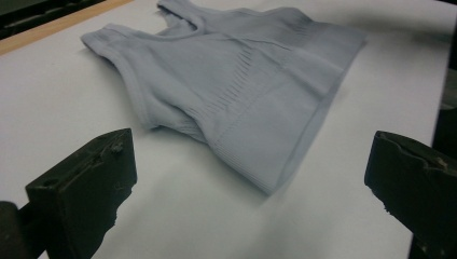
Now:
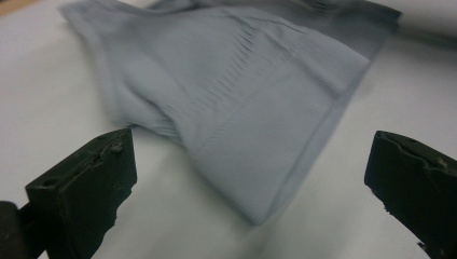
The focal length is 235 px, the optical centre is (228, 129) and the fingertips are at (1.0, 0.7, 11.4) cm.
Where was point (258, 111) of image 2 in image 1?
[260, 111]
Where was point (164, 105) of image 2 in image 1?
[187, 107]
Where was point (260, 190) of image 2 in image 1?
[269, 168]
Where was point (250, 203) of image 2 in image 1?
[262, 177]
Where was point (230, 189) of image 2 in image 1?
[245, 168]
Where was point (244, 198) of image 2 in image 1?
[257, 174]
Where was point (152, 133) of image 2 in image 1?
[176, 132]
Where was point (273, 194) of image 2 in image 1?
[279, 172]
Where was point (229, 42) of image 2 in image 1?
[232, 59]
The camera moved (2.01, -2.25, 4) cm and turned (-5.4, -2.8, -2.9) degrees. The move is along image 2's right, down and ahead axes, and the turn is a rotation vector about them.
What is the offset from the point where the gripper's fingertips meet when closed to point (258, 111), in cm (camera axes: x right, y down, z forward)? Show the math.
In image 1: (260, 111)
Lens distortion: small
With the camera's turn undone = (260, 111) rotated by (5.4, 2.8, 2.9) degrees = (274, 90)
Shift in y = 90 - 111 = -21 px
Pixels from centre = 90 - 129 = -39 px
Depth = (focal length * move down - pixels from centre * move ahead) / shift = (235 * (-2.25) - (-39) * 4) / (-21) = (-528.75 - (-156)) / (-21) = -372.75 / (-21) = 17.8 cm
Right of the camera = (x - centre x) * depth / focal length = (258 - 228) * 17.8 / 235 = 2.3 cm
Down from the camera = (y - centre y) * depth / focal length = (111 - 129) * 17.8 / 235 = -1.4 cm
Offset = (right, down, depth) - fingertips = (2.3, -1.4, 17.8) - (1.0, 0.7, 11.4) = (1.3, -2.1, 6.4) cm
Between the fingers? no
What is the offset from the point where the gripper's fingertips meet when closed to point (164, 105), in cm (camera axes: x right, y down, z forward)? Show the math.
In image 1: (187, 107)
Lens distortion: small
With the camera's turn undone = (187, 107) rotated by (5.4, 2.8, 2.9) degrees = (200, 83)
Shift in x = 200 - 164 = 36 px
Pixels from centre = 200 - 228 = -28 px
Depth = (focal length * move right - pixels from centre * move ahead) / shift = (235 * 2.01 - (-28) * 4) / 36 = (472.35 - (-112)) / 36 = 584.35 / 36 = 16.2 cm
Right of the camera = (x - centre x) * depth / focal length = (164 - 228) * 16.2 / 235 = -4.4 cm
Down from the camera = (y - centre y) * depth / focal length = (105 - 129) * 16.2 / 235 = -1.7 cm
Offset = (right, down, depth) - fingertips = (-4.4, -1.7, 16.2) - (1.0, 0.7, 11.4) = (-5.4, -2.4, 4.8) cm
Between the fingers? no
